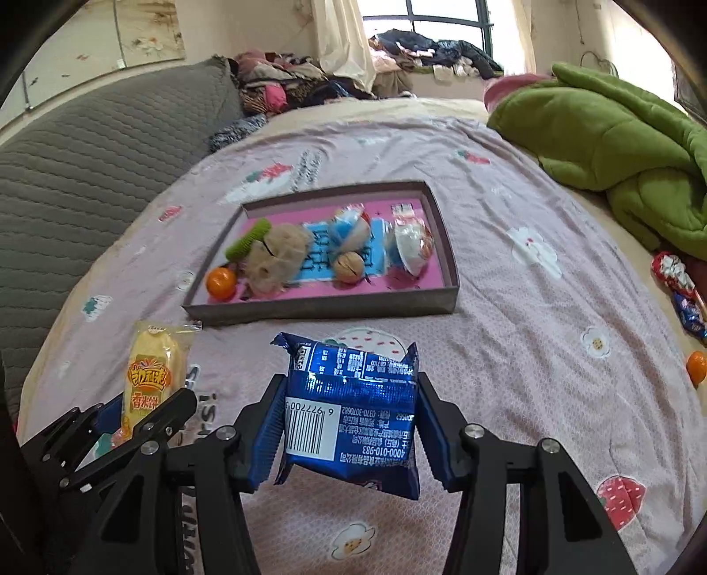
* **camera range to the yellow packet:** 0.134 metres
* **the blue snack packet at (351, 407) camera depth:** 0.096 metres
